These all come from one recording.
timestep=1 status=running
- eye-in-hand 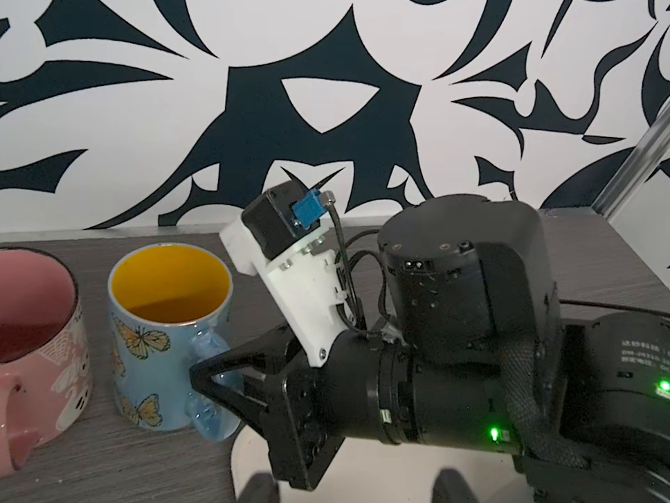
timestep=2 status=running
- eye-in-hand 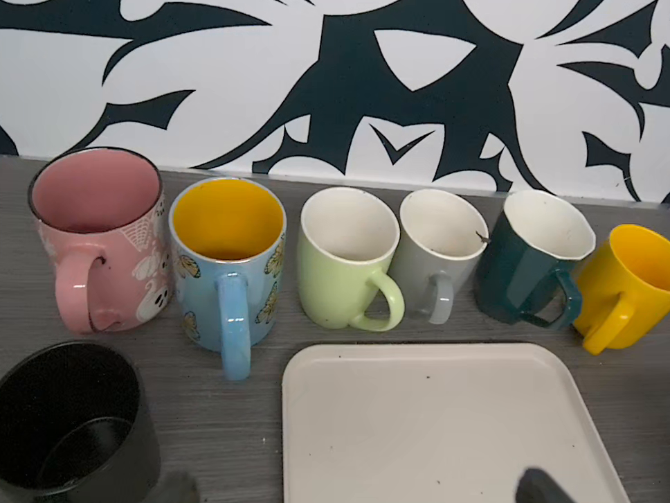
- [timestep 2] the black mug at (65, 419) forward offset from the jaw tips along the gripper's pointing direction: 0.17 m.
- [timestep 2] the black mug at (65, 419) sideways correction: Left: 0.19 m.
